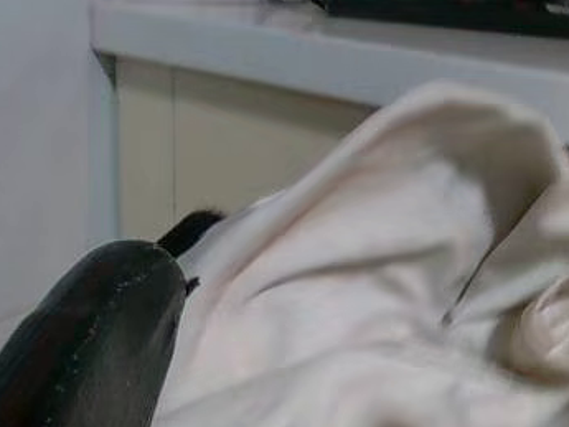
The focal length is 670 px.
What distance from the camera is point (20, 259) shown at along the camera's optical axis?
0.498 m

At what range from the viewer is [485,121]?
18.3 cm

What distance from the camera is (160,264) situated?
9.1 centimetres

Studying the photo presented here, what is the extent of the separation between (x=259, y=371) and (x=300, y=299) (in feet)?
0.076

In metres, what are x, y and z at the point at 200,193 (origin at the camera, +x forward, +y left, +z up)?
(0.502, 0.062, 0.014)

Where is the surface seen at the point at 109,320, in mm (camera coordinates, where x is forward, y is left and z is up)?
(76, 19, -12)

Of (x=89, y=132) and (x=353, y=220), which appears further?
(x=89, y=132)

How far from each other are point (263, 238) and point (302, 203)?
0.014m

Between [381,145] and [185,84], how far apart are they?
32.7 cm

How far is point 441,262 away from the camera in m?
0.188

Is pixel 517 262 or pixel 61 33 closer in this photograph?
pixel 517 262

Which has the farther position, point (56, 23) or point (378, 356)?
point (56, 23)

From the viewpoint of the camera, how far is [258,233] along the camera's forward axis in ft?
0.567

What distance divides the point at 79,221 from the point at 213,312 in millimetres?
388

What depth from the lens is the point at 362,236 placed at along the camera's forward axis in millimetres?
181

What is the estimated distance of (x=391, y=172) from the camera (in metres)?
0.186

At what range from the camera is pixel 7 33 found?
1.456 feet

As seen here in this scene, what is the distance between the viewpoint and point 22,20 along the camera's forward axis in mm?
448

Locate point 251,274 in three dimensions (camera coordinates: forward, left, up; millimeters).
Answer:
(173, 8, -16)

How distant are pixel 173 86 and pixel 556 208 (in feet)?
1.164

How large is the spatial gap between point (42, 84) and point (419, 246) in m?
0.366
